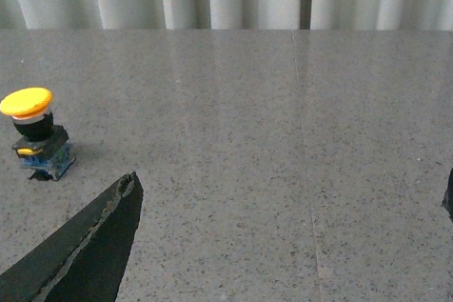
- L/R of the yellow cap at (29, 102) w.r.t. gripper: left
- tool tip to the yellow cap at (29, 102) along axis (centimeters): 18.4
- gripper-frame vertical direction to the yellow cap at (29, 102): down
